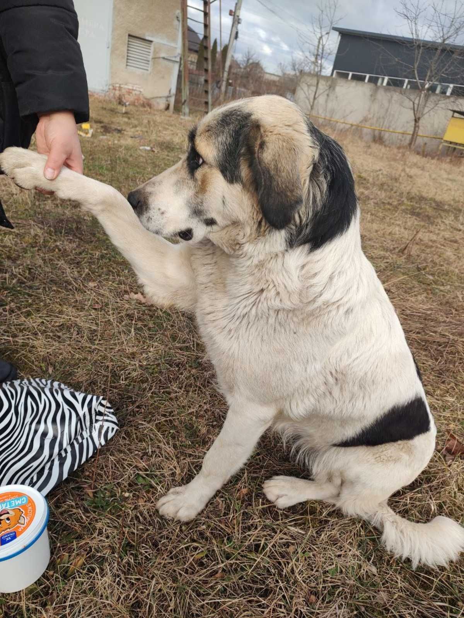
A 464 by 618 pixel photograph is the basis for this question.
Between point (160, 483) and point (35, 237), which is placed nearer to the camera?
point (160, 483)

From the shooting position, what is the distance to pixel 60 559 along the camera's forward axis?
1.84m

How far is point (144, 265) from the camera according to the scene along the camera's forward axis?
2.14 m

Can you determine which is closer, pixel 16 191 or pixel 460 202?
pixel 16 191

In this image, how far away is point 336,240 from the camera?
1.85 m

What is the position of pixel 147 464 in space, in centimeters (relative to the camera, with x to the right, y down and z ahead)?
(-50, 94, 237)

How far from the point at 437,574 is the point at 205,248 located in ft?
7.20

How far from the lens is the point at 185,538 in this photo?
2.07 meters

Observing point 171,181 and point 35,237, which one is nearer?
point 171,181

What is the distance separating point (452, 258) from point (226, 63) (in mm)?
17413

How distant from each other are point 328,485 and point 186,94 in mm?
16270

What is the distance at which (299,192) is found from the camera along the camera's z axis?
5.42 feet

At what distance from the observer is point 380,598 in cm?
202

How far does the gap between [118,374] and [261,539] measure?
147 centimetres

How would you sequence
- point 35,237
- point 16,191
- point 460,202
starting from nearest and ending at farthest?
1. point 35,237
2. point 16,191
3. point 460,202

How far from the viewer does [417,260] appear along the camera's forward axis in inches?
235

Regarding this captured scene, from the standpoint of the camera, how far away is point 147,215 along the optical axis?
1.95 metres

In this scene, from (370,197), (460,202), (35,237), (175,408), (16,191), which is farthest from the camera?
(460,202)

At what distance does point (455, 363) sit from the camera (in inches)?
150

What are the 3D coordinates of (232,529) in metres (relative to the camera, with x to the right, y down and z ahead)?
(0.00, 1.21, 2.16)

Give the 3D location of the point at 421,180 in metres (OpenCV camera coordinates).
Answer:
(6.06, -4.10, 12.62)

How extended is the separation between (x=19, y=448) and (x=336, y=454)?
1.80 meters

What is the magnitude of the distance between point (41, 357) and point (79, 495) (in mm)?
1132
